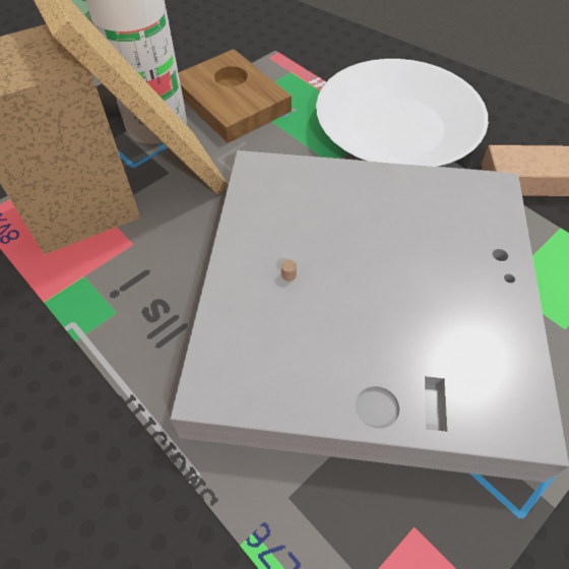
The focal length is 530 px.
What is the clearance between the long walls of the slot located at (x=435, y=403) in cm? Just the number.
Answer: 1
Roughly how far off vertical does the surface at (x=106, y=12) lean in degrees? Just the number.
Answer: 0
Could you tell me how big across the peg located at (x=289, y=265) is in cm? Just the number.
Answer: 1
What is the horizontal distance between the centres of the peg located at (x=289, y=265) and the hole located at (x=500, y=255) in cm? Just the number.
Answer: 14
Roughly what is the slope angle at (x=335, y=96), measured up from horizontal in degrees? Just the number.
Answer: 32
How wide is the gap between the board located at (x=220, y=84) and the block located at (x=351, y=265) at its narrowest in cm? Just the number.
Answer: 5
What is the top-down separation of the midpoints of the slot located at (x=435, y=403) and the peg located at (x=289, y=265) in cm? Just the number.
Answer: 12
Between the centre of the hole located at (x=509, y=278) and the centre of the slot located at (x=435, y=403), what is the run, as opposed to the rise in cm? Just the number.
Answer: 10
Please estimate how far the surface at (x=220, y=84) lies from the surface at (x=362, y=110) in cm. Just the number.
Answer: 13
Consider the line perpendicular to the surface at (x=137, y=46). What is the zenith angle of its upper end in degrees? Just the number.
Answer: 90
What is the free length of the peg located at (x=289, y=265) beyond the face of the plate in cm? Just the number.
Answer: 1
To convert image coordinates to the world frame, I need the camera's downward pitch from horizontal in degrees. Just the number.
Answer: 56
